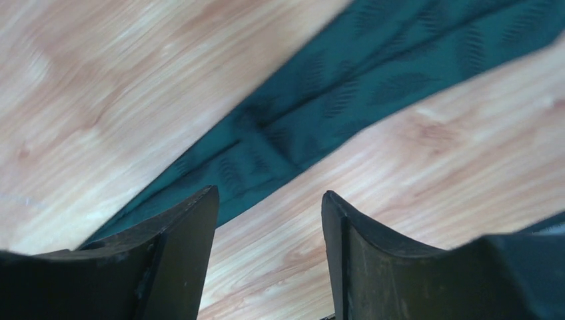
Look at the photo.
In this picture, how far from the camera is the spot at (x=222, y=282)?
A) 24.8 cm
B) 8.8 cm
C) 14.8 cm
A)
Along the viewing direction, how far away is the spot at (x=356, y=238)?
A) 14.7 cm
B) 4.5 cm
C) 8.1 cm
C)
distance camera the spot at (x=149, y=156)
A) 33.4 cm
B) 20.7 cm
B)
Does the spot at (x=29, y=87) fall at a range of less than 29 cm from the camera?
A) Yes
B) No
A)
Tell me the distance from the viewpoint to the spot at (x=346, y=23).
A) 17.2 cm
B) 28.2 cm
A)
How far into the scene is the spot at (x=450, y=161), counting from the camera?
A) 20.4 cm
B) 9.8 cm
A)
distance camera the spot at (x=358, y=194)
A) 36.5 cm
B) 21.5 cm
B)
